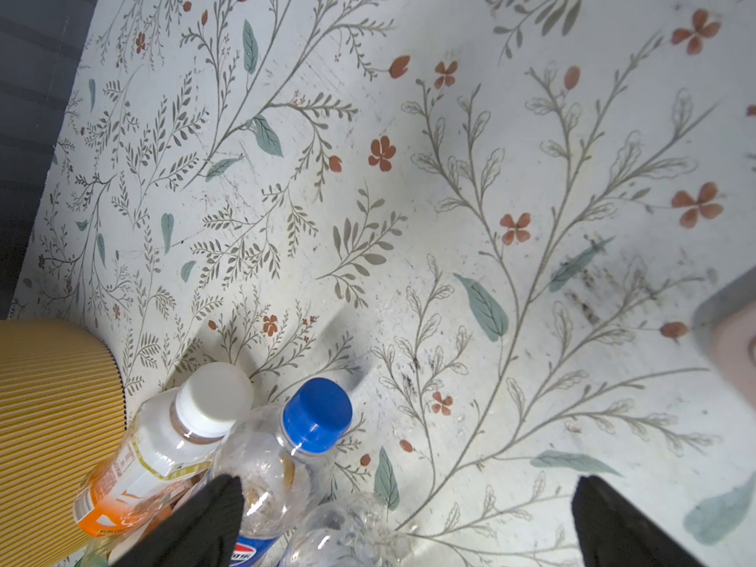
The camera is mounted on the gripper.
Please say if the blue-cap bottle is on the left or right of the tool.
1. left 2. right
1
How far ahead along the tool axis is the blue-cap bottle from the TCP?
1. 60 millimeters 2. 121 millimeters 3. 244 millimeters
1
